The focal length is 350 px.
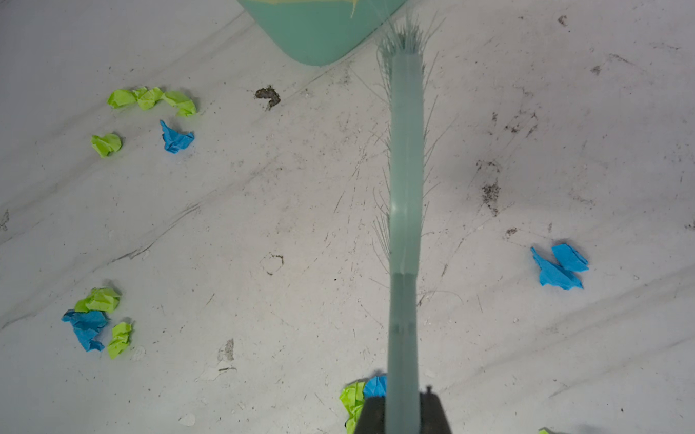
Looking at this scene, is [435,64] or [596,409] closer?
[596,409]

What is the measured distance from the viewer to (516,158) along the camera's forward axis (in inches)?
11.34

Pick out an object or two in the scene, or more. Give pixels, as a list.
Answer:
- green brush [405,157]

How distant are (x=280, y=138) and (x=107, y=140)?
21.2 cm

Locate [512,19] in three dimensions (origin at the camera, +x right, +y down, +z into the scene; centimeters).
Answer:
(16.0, -17.8, 31.2)

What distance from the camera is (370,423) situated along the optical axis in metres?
0.080

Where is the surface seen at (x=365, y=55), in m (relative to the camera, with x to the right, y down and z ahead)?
(0.022, -0.158, 0.360)

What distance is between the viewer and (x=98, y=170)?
45.3 centimetres

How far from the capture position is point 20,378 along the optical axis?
1.412ft

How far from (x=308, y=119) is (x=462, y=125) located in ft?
0.517

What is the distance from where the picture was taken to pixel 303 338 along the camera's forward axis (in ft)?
1.068

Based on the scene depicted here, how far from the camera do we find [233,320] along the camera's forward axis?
0.354 meters

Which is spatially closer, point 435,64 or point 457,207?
point 457,207

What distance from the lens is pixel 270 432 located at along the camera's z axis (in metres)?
0.320

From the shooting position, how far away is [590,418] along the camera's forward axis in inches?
9.26

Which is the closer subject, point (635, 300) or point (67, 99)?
point (635, 300)

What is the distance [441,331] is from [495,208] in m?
0.109

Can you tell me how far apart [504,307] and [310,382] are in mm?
180
